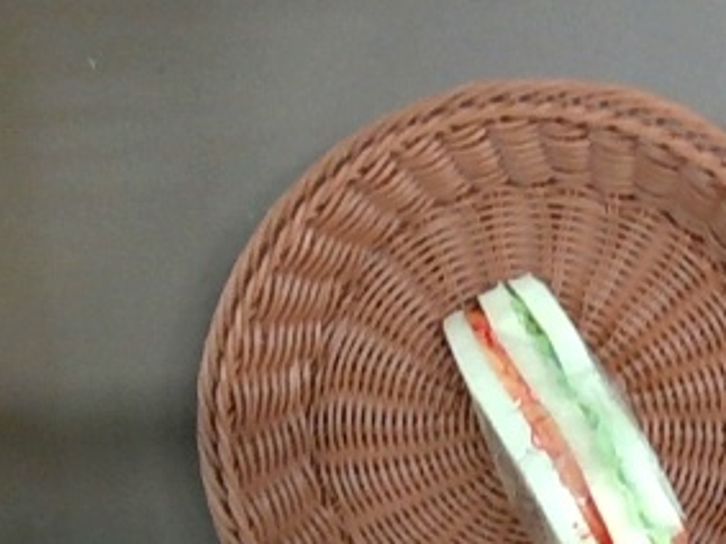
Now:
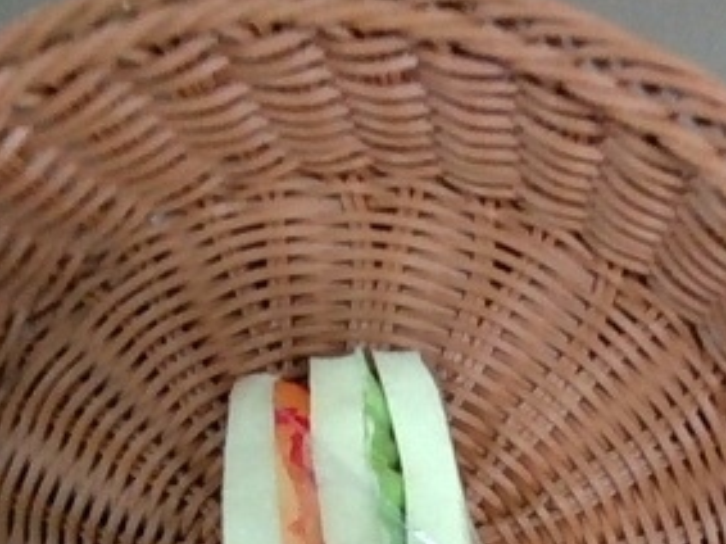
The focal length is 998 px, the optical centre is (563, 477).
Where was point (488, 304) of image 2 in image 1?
[555, 237]
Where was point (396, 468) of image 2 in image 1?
[539, 331]
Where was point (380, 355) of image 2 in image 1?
[511, 282]
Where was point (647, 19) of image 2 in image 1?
[588, 54]
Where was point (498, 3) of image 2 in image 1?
[518, 89]
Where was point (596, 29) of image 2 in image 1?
[568, 84]
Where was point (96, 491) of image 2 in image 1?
[384, 405]
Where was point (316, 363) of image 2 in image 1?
[481, 295]
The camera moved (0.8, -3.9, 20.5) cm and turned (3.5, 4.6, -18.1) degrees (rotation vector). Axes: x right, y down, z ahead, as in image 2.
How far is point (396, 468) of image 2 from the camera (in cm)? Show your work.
Same point in image 1: (539, 331)
Lens distortion: small
Without the rotation = (539, 331) rotated by (-3.5, -4.6, 18.1) degrees = (497, 379)
Parallax in x = 497 - 396 = 101 px
Pixels from centre = 497 - 563 = -66 px
Depth = (focal length × move right - pixels from centre × move ahead) / parallax = (998 × 0.8 - (-66) × 20.5) / 101 = (798.4 - (-1353)) / 101 = 2151.4 / 101 = 21.3 cm
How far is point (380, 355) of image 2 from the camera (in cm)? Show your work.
Same point in image 1: (511, 282)
Lens distortion: small
Without the rotation = (511, 282) rotated by (-3.5, -4.6, 18.1) degrees = (486, 324)
Parallax in x = 486 - 380 = 106 px
Pixels from centre = 486 - 563 = -77 px
Depth = (focal length × move right - pixels from centre × move ahead) / parallax = (998 × 0.8 - (-77) × 20.5) / 106 = (798.4 - (-1578.5)) / 106 = 2376.9 / 106 = 22.4 cm
